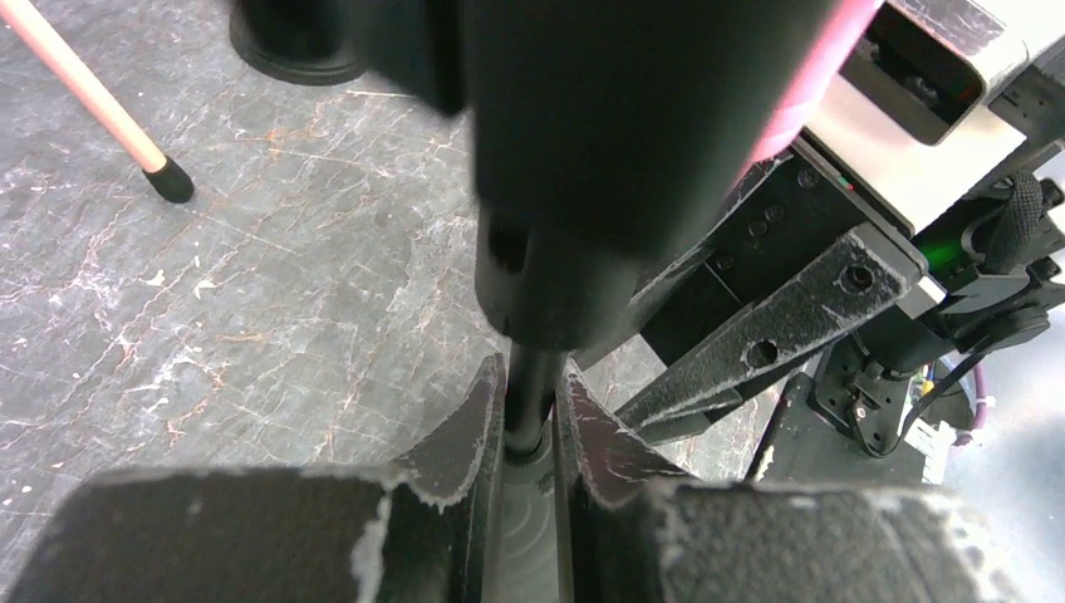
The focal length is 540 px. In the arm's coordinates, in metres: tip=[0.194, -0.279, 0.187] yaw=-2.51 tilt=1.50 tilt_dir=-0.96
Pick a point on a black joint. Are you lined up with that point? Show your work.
Black joint: pixel (171, 182)
Spot straight below the gripper: (444, 520)
Error right in the picture ~ -0.183 m
Error up in the picture ~ 0.176 m
Picture right, in the arm's axes = (cos(yaw), sin(yaw)) = (cos(-2.51), sin(-2.51)) = (-0.807, -0.590)
Picture up, in the arm's axes = (-sin(yaw), cos(yaw)) = (0.590, -0.807)
Move = error right * picture right + error up * picture up = -0.183 * (-0.807, -0.590) + 0.176 * (0.590, -0.807) = (0.252, -0.034) m
Target = tip + move = (0.194, -0.279) + (0.252, -0.034) = (0.446, -0.313) m
Length of the move = sqrt(0.252**2 + (-0.034)**2) = 0.254 m
Lined up (within 0.02 m)? 0.254 >= 0.02, so no
